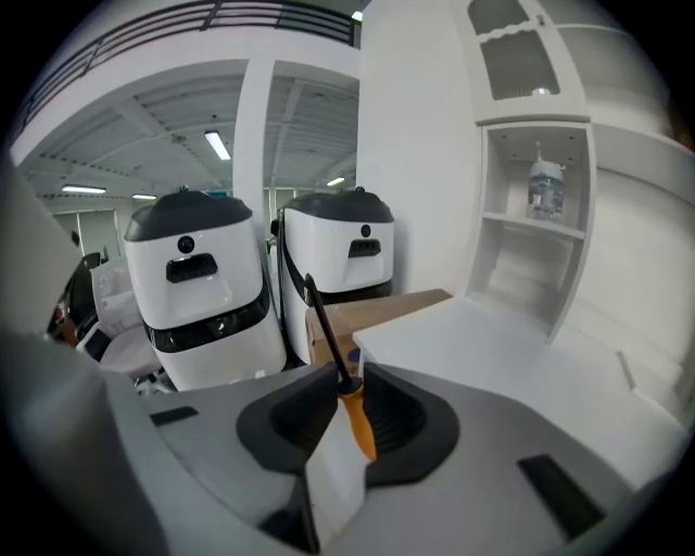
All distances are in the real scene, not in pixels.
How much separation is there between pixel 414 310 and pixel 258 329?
628 millimetres

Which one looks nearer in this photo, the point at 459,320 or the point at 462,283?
the point at 459,320

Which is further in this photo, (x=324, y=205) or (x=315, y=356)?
(x=324, y=205)

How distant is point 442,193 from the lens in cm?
65.3

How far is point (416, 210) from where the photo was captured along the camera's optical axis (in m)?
0.82

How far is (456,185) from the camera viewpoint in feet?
1.90

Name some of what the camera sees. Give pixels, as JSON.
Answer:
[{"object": "orange handle", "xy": [357, 420]}, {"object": "bottle", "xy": [546, 185]}, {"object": "black shaft", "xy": [326, 329]}]

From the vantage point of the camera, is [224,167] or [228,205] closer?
[228,205]

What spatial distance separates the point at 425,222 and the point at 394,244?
27.7 centimetres

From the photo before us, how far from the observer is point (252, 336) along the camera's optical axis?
609 millimetres

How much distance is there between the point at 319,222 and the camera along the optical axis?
595 millimetres

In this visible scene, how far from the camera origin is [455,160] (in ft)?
1.79

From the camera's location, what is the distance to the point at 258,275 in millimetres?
622

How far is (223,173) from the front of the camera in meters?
3.45

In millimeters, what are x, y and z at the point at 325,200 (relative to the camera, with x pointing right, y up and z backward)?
(-98, 318, -599)

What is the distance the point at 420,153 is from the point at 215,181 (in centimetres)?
586.2

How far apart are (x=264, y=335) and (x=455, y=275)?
2.954 feet

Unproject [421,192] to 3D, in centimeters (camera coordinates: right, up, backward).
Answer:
(37.4, 46.5, -75.8)
